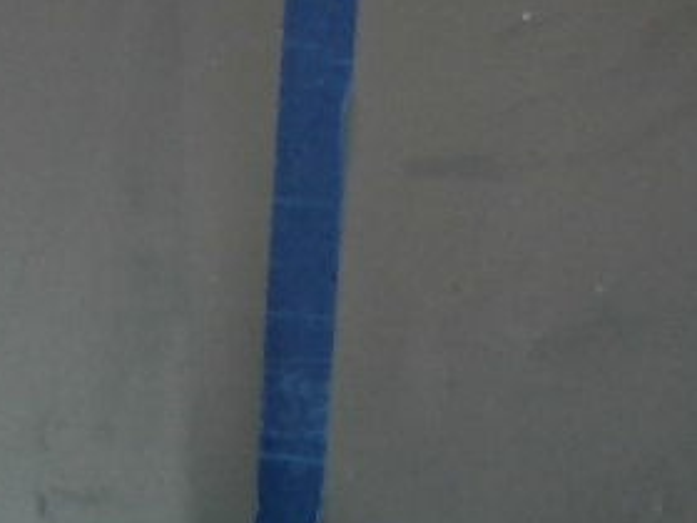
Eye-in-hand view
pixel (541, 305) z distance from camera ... 166 millimetres.
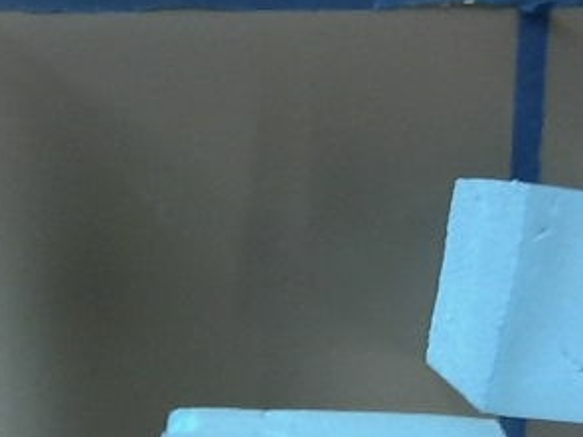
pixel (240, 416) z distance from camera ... 152 millimetres.
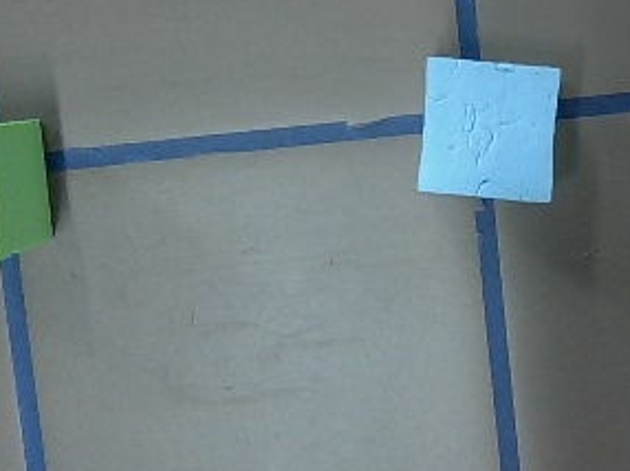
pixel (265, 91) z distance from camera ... 502 millimetres.
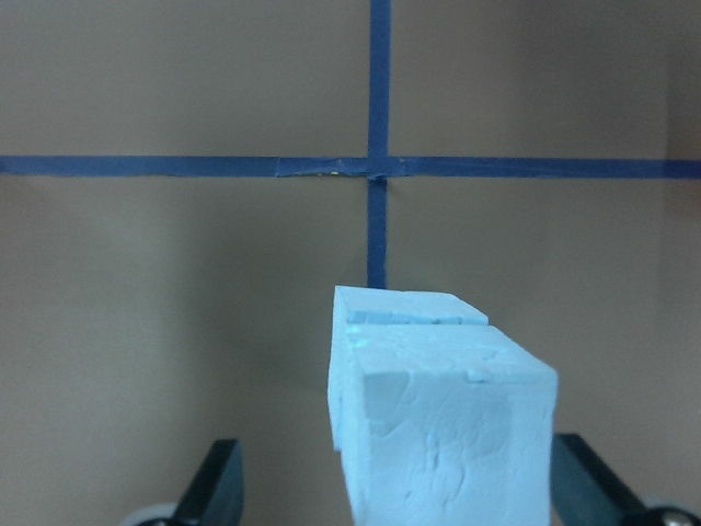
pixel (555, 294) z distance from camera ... 261 millimetres.
